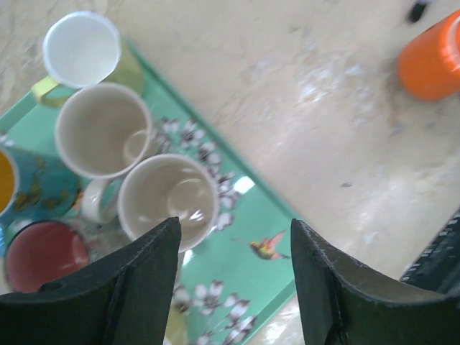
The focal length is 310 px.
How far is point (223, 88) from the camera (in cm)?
44.1
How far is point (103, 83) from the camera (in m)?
0.324
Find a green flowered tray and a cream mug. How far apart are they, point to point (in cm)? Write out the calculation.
Green flowered tray: pixel (236, 285), depth ~ 41.6 cm
Cream mug: pixel (106, 131), depth ~ 35.0 cm
Difference in the image plane ~ 24.7 cm
Depth difference = 41.6 - 35.0 = 6.6 cm
Distance = sqrt(difference in the image plane**2 + depth difference**2) = sqrt(24.7**2 + 6.6**2) = 25.6 cm
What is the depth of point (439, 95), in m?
0.384
